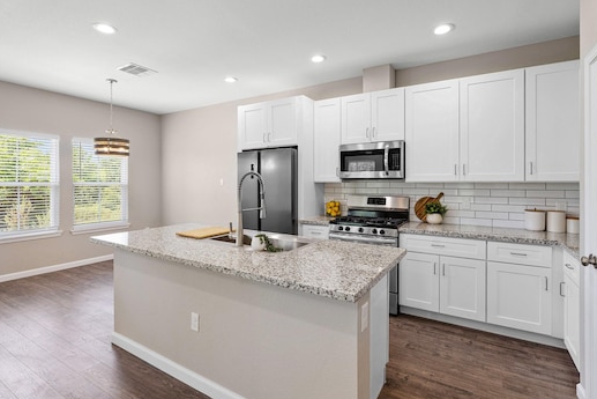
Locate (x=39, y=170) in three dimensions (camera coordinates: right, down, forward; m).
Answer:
(-3.77, -0.43, 4.70)

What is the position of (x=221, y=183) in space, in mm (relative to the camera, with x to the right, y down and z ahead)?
(-1330, -287, 5553)

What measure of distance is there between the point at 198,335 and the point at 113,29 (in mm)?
2659

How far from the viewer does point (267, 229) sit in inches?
164

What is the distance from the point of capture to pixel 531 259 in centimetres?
270

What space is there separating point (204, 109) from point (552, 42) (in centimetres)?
487

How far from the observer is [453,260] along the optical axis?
9.95ft

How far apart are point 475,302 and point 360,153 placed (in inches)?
74.1

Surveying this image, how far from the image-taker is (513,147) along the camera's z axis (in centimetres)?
300

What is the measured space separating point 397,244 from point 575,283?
137 centimetres

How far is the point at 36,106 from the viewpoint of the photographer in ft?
15.0

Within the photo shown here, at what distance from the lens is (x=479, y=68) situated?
3.43m

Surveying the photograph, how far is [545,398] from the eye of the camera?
6.76 feet

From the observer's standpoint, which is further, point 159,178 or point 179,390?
point 159,178

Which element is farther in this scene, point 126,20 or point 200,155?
point 200,155

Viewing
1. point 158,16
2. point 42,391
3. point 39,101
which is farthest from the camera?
point 39,101

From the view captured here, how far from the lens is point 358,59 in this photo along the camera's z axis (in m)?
3.56

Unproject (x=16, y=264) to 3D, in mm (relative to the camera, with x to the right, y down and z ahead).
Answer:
(-3932, 894, 4527)

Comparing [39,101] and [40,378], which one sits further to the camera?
[39,101]

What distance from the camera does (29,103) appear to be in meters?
4.52

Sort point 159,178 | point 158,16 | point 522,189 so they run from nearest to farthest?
point 158,16
point 522,189
point 159,178

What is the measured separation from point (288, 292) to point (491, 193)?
271cm

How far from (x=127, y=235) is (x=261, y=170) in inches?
72.5
